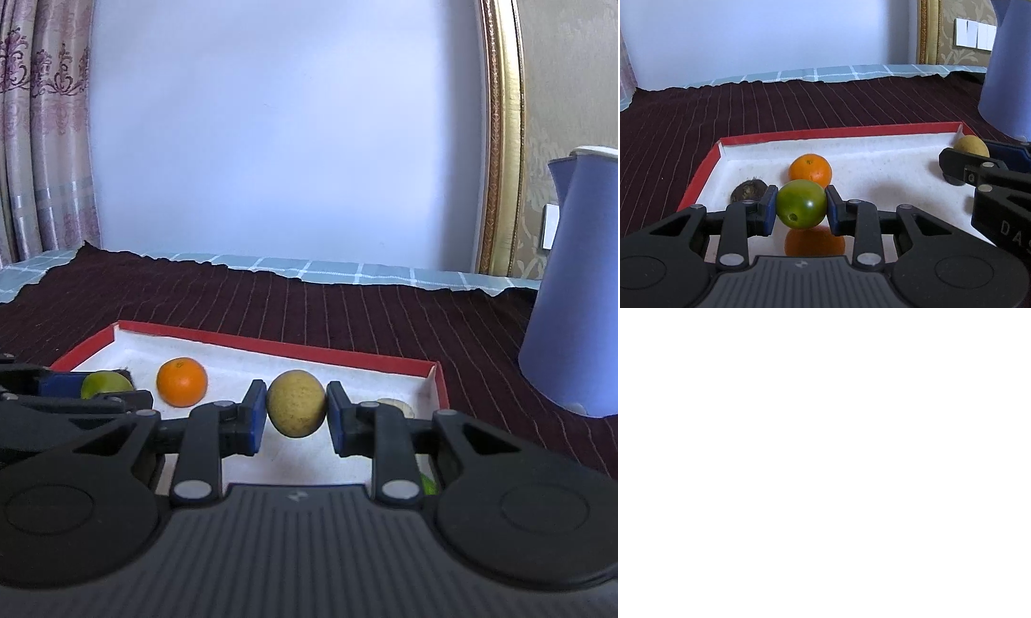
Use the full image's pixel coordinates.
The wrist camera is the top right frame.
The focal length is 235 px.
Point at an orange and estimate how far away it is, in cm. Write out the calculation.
Location: (810, 167)
Edges: (790, 164), (831, 174)
Size in pixels = sqrt((831 - 790)^2 + (174 - 164)^2) = 42 px
Real size ≈ 4.1 cm
Depth = focal length * real size / size in pixels = 235 * 4.1 / 42 = 22.9 cm
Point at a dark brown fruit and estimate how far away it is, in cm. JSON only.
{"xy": [749, 191], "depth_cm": 20.9}
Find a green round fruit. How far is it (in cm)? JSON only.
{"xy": [800, 202], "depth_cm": 12.4}
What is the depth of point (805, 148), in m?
0.270
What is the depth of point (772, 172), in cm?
25.9
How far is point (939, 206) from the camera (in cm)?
19.1
